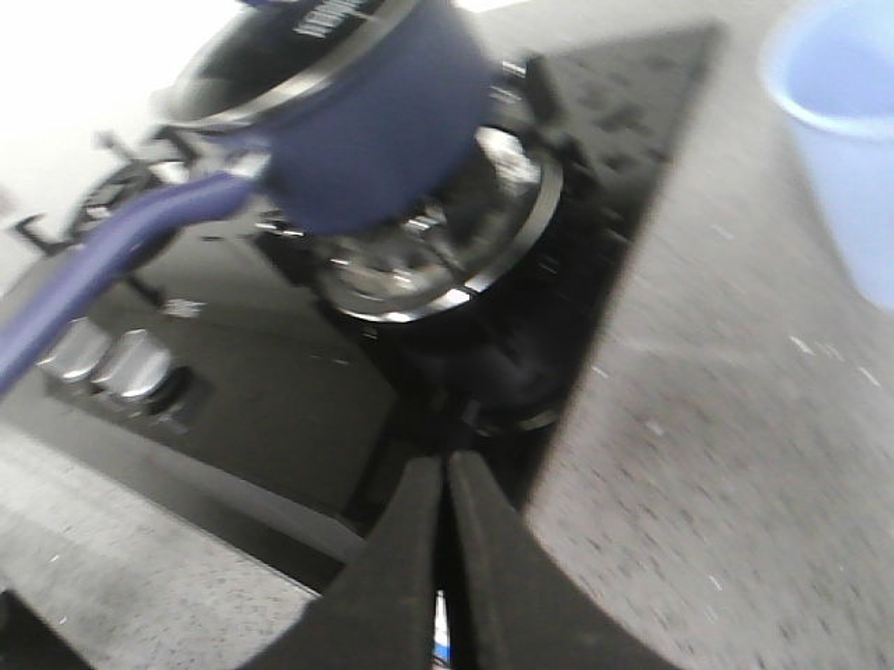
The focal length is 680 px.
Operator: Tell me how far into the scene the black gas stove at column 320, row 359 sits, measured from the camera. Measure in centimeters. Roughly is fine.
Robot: 43 centimeters.
